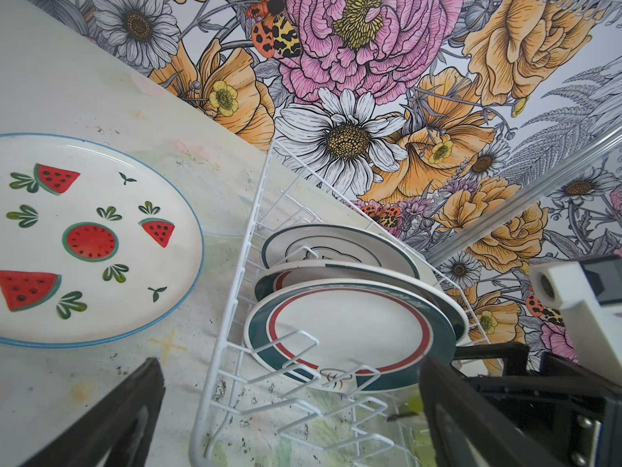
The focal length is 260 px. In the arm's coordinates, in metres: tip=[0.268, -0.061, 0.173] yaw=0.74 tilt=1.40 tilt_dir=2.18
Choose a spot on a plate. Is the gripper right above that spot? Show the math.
Plate: pixel (67, 242)
Going straight down, the gripper lands: below the image
Error right in the image ≈ -0.120 m
Error up in the image ≈ 0.127 m
Image right, in the arm's axes = (cos(yaw), sin(yaw)) = (cos(0.74), sin(0.74)) = (0.738, 0.674)
Image up, in the arm's axes = (-sin(yaw), cos(yaw)) = (-0.674, 0.738)
Move = error right × image right + error up × image up = -0.120 × (0.738, 0.674) + 0.127 × (-0.674, 0.738) = (-0.174, 0.013) m
Target = tip + move = (0.268, -0.061) + (-0.174, 0.013) = (0.094, -0.048) m
Length of the move = √((-0.174)² + 0.013²) = 0.174 m
Lined up (within 0.02 m)? 0.174 ≥ 0.02, so no
